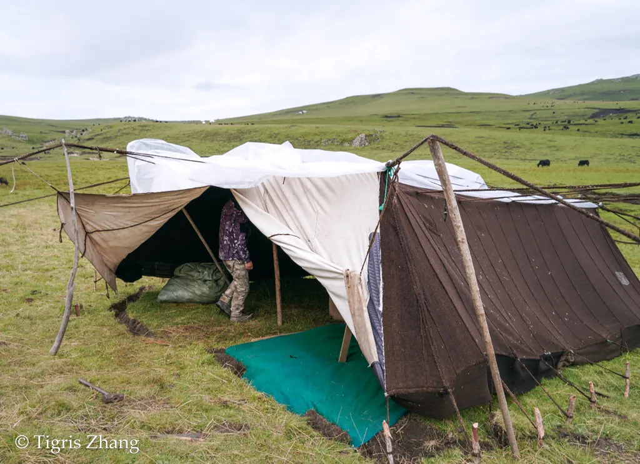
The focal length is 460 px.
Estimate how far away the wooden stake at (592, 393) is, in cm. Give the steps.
Endpoints: (591, 380), (594, 408)
True size ≈ 25.7 cm
Size in pixels = √((594 - 591)² + (408 - 380)²) = 28 px
Distance from the camera = focal length · true size / size in pixels = 460 · 25.7 / 28 = 422.2 cm
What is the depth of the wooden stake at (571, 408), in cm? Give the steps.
Endpoints: (573, 394), (568, 422)
True size ≈ 24.4 cm
Size in pixels = √((573 - 568)² + (422 - 394)²) = 28 px
Distance from the camera = focal length · true size / size in pixels = 460 · 24.4 / 28 = 400.9 cm
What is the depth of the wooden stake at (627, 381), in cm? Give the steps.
Endpoints: (627, 361), (626, 397)
True size ≈ 35.8 cm
Size in pixels = √((627 - 626)² + (397 - 361)²) = 36 px
Distance from the camera = focal length · true size / size in pixels = 460 · 35.8 / 36 = 457.4 cm
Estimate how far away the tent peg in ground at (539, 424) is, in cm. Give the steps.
Endpoints: (536, 407), (541, 445)
True size ≈ 29.2 cm
Size in pixels = √((541 - 536)² + (445 - 407)²) = 38 px
Distance from the camera = focal length · true size / size in pixels = 460 · 29.2 / 38 = 353.5 cm
